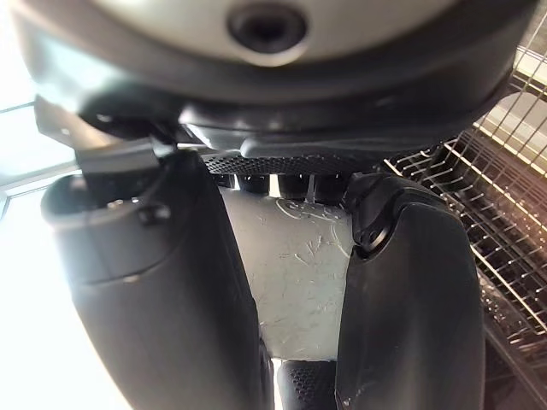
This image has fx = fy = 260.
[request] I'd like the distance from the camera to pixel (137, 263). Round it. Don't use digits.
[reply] Five centimetres
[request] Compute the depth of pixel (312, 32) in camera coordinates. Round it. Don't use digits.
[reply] Four centimetres
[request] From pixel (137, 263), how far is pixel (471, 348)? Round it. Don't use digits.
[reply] Eight centimetres
